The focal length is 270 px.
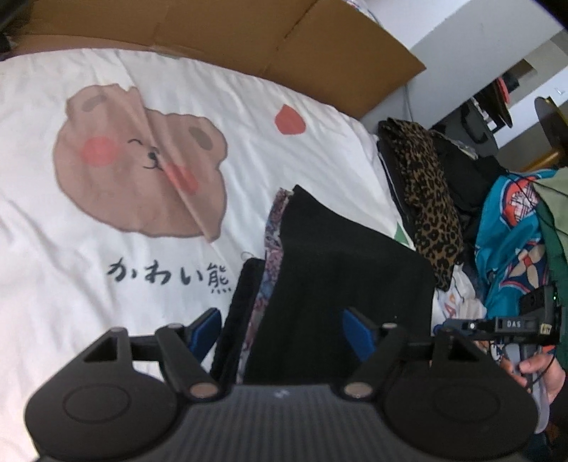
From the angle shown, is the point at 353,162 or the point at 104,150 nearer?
the point at 104,150

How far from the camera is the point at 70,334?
0.120 meters

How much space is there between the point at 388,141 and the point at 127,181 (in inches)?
16.73

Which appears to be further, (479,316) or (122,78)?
(479,316)

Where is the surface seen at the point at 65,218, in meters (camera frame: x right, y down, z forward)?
(-0.163, -0.017, 0.147)

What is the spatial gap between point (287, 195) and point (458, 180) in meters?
0.486

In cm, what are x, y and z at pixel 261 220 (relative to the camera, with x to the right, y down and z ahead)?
(-2.0, -2.0, 25.3)

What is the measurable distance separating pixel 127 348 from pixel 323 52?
0.423 meters

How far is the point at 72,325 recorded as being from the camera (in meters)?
0.123

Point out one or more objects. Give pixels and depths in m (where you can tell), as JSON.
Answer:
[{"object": "patterned cloth", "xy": [270, 249]}, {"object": "folded black garment", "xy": [337, 277]}, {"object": "folded leopard-print garment", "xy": [430, 199], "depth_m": 0.374}, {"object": "white bear-print bed sheet", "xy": [107, 267], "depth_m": 0.154}]

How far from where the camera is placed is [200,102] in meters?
0.278

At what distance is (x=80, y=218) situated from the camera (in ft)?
0.507

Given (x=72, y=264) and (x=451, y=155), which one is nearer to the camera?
(x=72, y=264)

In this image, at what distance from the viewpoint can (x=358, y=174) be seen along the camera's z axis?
0.390 m

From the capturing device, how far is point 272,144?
0.316 meters

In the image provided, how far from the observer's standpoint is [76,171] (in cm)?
16.4

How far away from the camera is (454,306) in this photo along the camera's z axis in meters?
0.398

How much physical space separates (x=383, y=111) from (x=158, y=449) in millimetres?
567
